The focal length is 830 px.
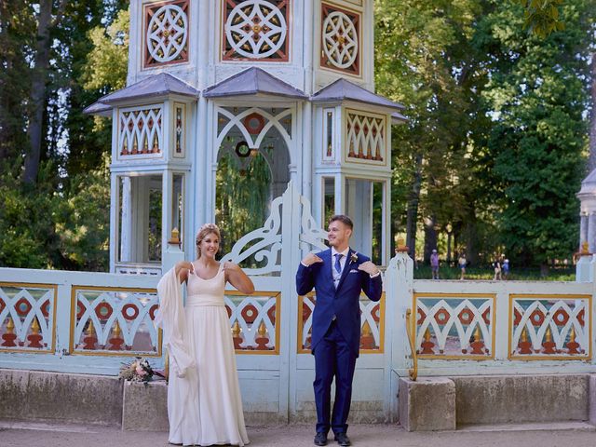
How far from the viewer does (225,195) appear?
14391 mm

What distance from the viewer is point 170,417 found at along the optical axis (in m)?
6.86

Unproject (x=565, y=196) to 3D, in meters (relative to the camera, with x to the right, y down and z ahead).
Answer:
(12.91, -1.32, 39.91)

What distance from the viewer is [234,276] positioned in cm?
696

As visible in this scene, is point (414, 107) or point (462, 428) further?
point (414, 107)

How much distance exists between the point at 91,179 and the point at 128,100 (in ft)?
67.4

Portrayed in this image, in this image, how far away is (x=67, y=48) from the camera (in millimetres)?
38062

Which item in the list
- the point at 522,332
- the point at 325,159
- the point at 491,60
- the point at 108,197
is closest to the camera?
the point at 522,332

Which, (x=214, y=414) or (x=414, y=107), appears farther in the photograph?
(x=414, y=107)

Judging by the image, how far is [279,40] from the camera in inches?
415

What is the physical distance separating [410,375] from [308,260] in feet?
5.50

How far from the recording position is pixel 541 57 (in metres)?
40.2

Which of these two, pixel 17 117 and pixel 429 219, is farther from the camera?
pixel 429 219

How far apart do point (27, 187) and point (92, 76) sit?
5.20 meters

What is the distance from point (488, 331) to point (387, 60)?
1073 inches

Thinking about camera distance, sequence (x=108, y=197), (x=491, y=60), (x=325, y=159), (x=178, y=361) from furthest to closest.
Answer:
1. (x=491, y=60)
2. (x=108, y=197)
3. (x=325, y=159)
4. (x=178, y=361)

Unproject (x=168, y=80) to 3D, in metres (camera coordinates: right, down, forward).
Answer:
(-1.61, -1.78, 10.28)

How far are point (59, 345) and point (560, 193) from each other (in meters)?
35.5

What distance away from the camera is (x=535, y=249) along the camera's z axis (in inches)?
1617

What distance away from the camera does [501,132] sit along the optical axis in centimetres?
4203

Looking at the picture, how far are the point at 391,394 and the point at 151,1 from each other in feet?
20.3

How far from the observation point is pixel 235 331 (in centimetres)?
774

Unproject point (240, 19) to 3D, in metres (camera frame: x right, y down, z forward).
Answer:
(-0.72, -2.59, 10.48)
